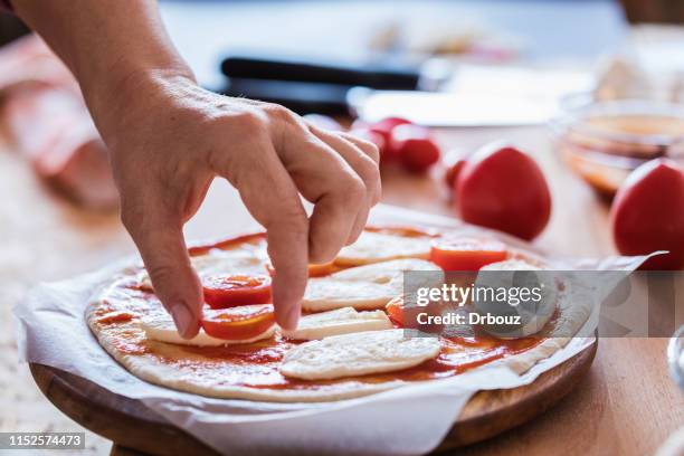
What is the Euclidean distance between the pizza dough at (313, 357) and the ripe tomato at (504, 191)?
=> 25.5 centimeters.
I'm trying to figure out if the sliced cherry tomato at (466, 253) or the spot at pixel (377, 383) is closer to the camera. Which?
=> The spot at pixel (377, 383).
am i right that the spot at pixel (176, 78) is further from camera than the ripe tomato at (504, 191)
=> No.
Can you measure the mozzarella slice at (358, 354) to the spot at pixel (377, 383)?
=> 2.3 centimeters.
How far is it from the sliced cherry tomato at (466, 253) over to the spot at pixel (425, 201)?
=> 21.6 centimeters.
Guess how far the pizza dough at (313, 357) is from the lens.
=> 68.9 centimeters.
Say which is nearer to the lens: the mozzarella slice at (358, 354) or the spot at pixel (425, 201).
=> The mozzarella slice at (358, 354).
